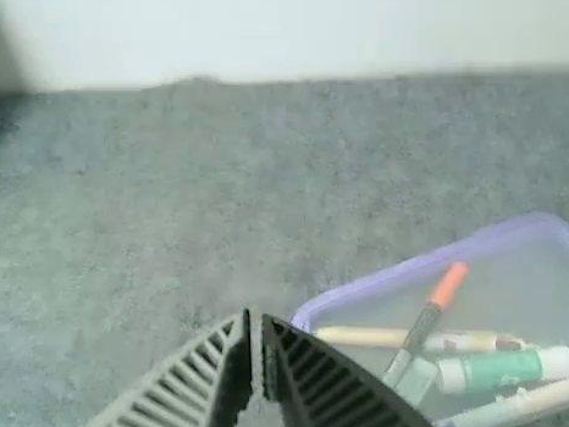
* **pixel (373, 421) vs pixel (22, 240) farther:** pixel (22, 240)
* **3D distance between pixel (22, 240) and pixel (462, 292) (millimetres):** 331
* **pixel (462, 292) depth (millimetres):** 377
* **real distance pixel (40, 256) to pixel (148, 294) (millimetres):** 95
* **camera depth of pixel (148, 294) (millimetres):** 390
